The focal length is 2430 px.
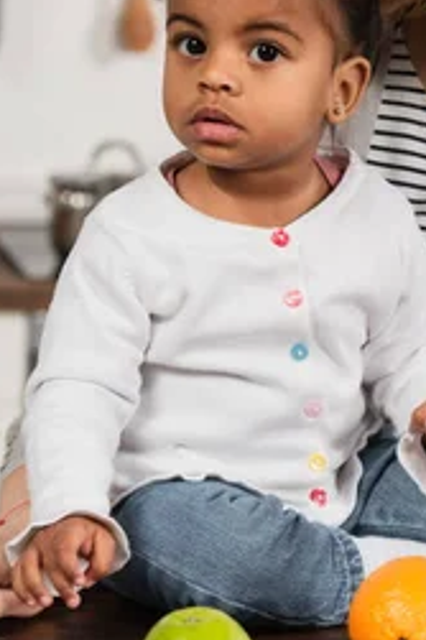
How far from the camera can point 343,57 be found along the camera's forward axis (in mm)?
1694

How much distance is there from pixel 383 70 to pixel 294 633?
576mm

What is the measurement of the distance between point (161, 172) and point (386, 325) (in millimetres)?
194

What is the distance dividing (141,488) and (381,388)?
0.21 meters

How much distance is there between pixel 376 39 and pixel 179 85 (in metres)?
0.24

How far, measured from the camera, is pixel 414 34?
2037mm

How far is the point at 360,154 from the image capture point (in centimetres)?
201

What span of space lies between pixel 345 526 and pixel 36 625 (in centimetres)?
25

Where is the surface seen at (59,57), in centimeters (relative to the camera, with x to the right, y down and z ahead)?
(-26, -44, 409)

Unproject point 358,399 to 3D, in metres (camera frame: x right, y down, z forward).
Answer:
(0.10, 0.06, 1.72)

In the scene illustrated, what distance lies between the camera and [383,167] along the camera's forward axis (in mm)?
2019

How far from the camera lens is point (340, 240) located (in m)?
1.70

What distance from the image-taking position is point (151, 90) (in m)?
4.12

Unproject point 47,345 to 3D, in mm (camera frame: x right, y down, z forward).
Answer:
(-111, 17, 1636)

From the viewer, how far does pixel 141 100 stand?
4.12 m

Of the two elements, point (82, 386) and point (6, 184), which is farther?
point (6, 184)

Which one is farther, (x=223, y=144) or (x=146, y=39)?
(x=146, y=39)

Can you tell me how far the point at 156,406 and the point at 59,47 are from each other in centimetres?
248

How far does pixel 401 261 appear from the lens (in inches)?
68.0

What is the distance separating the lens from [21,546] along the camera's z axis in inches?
61.0

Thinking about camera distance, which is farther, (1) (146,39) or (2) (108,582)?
(1) (146,39)
